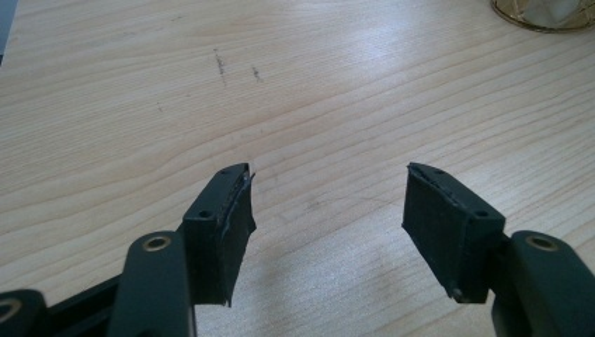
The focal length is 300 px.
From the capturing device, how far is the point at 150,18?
0.795 feet

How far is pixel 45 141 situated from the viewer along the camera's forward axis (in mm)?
177

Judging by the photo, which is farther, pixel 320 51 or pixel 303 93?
pixel 320 51

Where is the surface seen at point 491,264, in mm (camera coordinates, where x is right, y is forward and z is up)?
(45, 70, -22)

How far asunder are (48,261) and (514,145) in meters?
0.229

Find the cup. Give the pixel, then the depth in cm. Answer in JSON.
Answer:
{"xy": [543, 16], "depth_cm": 19.1}

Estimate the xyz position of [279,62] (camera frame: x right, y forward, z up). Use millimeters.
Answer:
(-11, 200, 70)

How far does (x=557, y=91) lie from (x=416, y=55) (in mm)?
80

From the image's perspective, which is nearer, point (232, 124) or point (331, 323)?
point (331, 323)

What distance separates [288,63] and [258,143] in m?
0.067

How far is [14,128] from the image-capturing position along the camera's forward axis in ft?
0.605

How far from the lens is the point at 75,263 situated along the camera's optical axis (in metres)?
0.135

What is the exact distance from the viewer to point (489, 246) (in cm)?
6.9

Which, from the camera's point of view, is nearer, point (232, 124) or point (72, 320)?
point (72, 320)

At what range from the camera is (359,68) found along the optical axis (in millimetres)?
192

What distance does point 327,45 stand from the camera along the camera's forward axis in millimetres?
207

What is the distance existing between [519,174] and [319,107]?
0.106m

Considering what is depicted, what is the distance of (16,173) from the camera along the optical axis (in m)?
0.165
